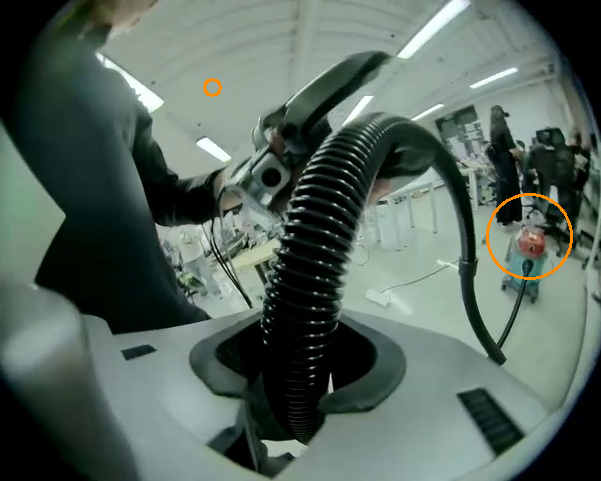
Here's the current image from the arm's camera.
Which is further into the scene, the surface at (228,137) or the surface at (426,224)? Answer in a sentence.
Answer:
Of the pair the surface at (228,137) and the surface at (426,224), the one farther out is the surface at (228,137).
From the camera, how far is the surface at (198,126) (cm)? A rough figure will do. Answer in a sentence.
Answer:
From the look of it, the surface at (198,126) is 174 cm from the camera.
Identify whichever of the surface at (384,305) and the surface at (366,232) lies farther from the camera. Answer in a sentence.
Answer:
For the surface at (384,305) versus the surface at (366,232), the deeper object is the surface at (366,232).
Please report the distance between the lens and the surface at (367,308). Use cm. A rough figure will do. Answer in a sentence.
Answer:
The picture puts the surface at (367,308) at a depth of 110 cm.
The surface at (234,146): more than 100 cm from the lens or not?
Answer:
yes
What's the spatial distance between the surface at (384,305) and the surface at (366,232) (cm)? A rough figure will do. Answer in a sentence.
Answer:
The distance separating the surface at (384,305) and the surface at (366,232) is roughly 193 cm.
